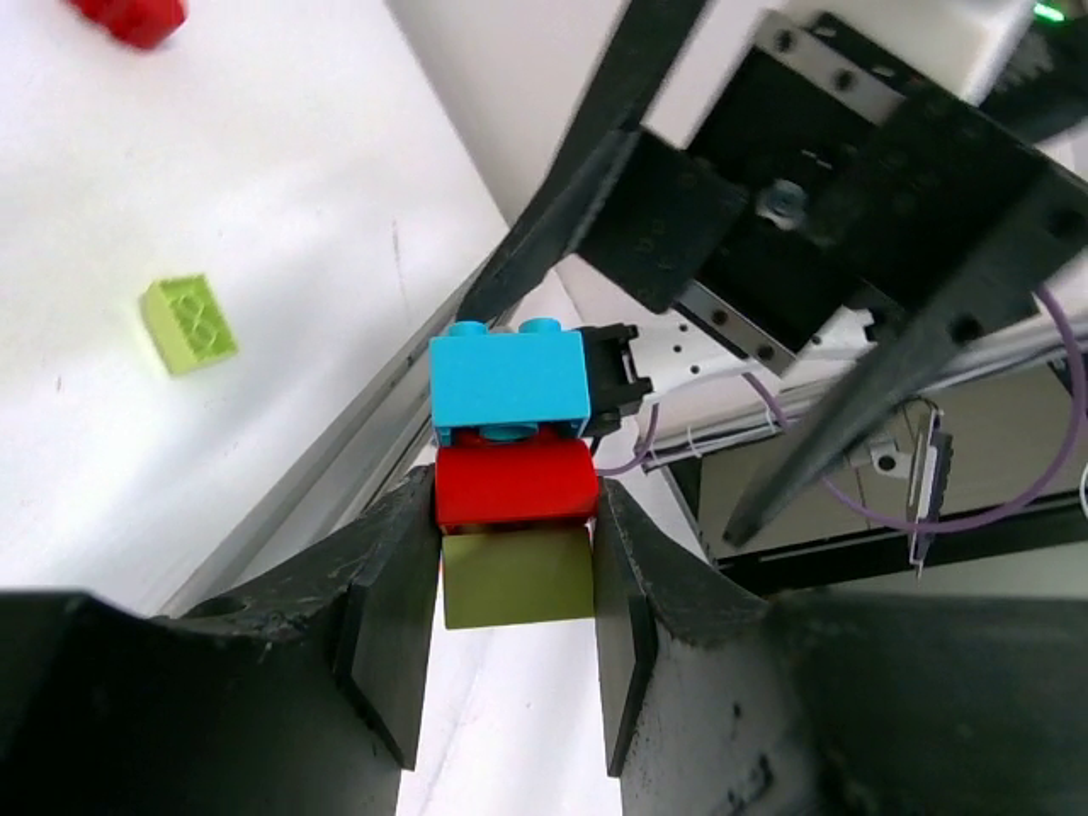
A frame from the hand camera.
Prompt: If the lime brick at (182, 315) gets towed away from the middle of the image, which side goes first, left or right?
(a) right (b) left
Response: b

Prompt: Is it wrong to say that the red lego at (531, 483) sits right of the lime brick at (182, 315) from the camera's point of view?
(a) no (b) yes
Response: a

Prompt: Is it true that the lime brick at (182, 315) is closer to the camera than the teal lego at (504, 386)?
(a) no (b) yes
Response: a

